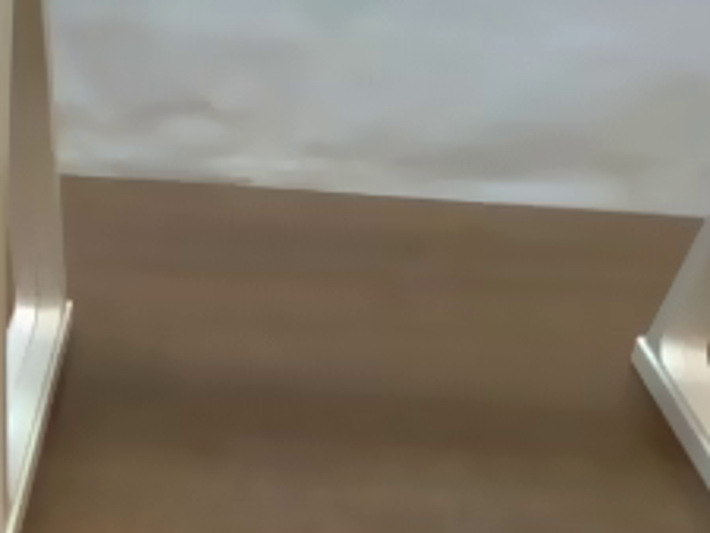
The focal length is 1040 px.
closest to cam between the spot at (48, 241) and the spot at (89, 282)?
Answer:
spot at (48, 241)
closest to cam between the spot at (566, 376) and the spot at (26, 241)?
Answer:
spot at (26, 241)
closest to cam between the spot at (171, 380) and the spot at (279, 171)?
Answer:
spot at (171, 380)
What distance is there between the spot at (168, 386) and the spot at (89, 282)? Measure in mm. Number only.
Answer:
98
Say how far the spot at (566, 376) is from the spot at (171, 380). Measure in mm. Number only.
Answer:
178
